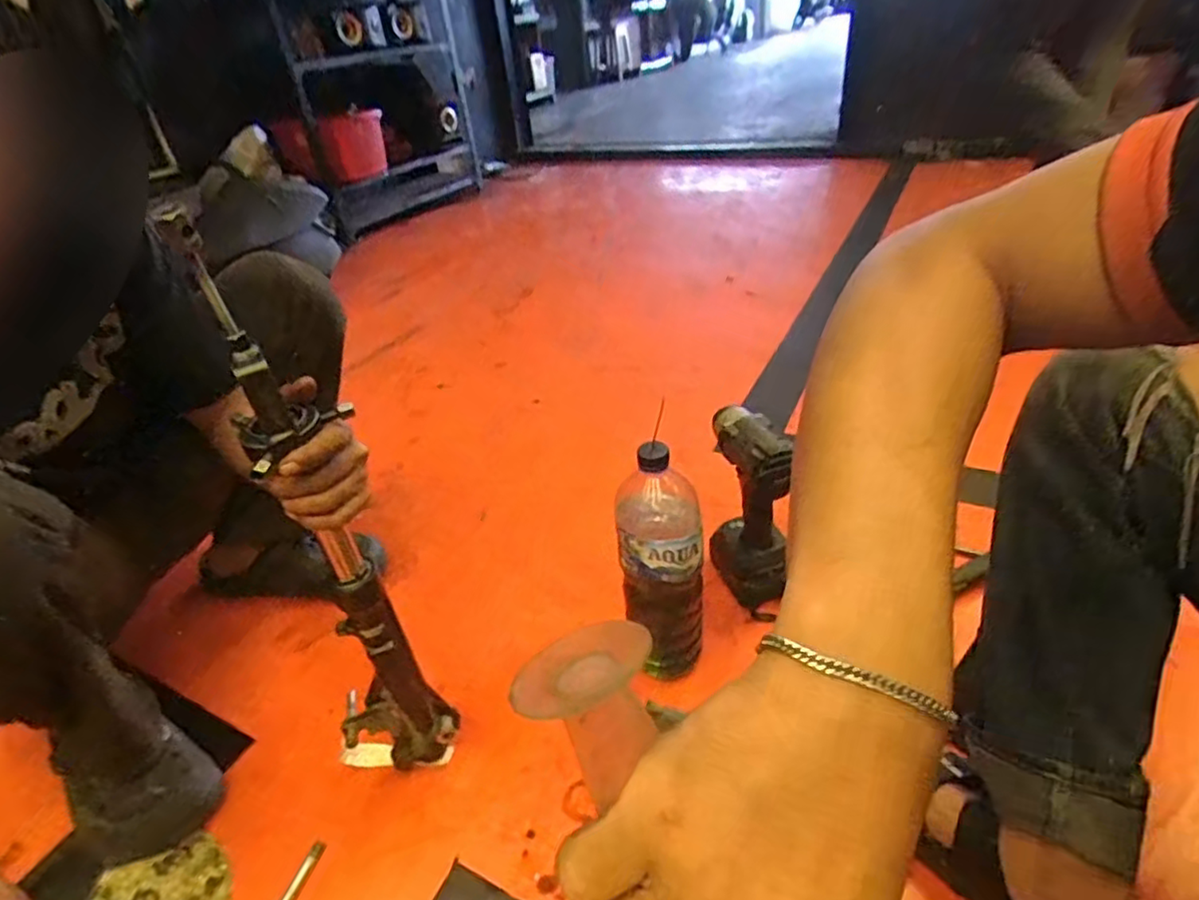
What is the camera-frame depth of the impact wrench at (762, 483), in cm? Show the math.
Edges: (755, 412), (751, 615)
Physical size across the view ≈ 26.0 cm
Size in the image = sqrt((755 - 751)^2 + (615 - 412)^2) = 203 px
Focal length ≈ 630 px
Depth = focal length * physical size / size in the image = 630 * 26.0 / 203 = 80.7 cm
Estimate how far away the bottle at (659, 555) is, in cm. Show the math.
Edges: (662, 397), (691, 671)
Physical size across the view ≈ 30.1 cm
Size in the image = sqrt((691 - 662)^2 + (671 - 397)^2) = 276 px
Depth = focal length * physical size / size in the image = 630 * 30.1 / 276 = 68.7 cm
